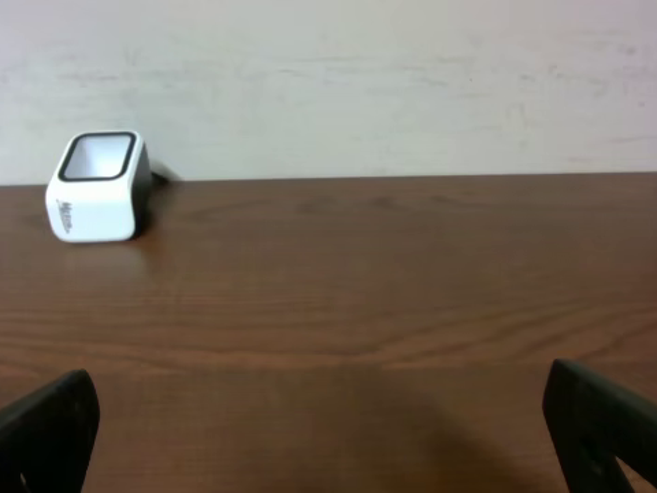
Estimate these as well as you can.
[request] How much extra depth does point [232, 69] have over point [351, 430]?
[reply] 25.9 cm
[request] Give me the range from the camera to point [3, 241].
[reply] 46.6 cm
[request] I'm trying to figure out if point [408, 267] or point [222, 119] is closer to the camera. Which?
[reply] point [408, 267]
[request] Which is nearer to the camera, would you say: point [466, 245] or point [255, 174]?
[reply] point [466, 245]
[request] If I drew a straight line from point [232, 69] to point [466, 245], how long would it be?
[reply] 34.3 cm
